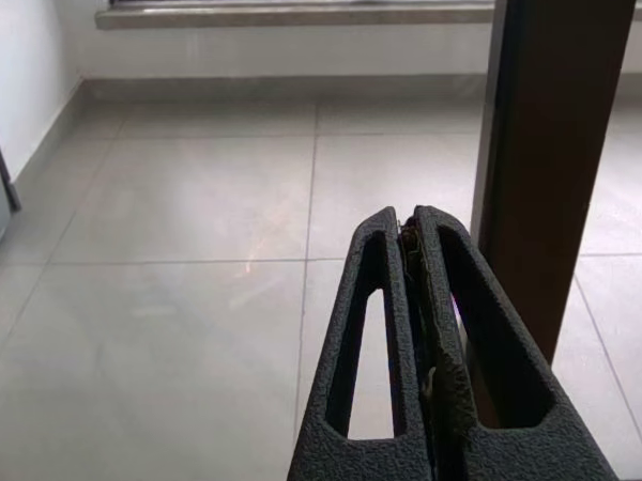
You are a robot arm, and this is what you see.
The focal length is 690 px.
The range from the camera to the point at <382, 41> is 6 ft.
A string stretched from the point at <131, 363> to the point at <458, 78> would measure 4 ft.
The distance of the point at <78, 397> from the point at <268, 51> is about 4 ft.
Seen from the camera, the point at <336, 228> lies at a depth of 5 ft.
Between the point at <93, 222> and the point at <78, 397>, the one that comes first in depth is the point at <78, 397>.
